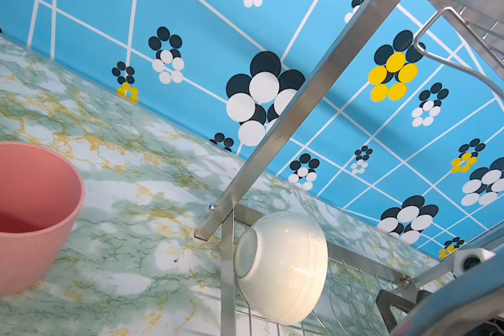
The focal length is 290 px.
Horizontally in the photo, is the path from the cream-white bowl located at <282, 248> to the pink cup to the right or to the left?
Left.
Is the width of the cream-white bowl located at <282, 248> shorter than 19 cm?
Yes.
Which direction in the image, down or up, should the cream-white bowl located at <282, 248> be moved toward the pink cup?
Up.
